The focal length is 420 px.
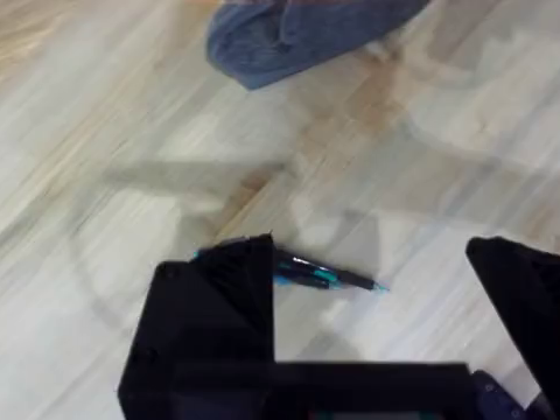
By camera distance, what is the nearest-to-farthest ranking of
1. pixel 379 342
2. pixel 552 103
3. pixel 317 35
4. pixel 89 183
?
1. pixel 317 35
2. pixel 89 183
3. pixel 379 342
4. pixel 552 103

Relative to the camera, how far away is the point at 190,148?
1.286ft

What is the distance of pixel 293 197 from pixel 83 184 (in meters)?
0.191

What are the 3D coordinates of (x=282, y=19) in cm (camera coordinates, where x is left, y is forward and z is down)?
(-0.2, 32.3, -14.4)

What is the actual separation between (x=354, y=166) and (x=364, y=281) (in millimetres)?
113

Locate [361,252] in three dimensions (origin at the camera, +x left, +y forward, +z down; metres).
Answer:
(-0.080, 0.418, 0.042)

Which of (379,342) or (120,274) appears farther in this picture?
(379,342)

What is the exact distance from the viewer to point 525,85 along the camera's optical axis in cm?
44.6

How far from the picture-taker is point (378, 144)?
16.56 inches

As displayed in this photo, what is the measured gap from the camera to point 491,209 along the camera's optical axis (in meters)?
0.440

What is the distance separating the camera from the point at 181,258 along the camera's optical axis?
0.391 metres

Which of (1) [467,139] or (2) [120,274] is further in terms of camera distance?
(1) [467,139]

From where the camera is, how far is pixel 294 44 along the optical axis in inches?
13.92

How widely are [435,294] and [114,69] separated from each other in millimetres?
375

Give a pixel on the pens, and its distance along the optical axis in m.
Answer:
[319, 274], 0.402 m

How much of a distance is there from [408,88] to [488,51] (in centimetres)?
9.5

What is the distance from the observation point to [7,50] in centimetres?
36.6

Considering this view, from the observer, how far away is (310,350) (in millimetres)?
411
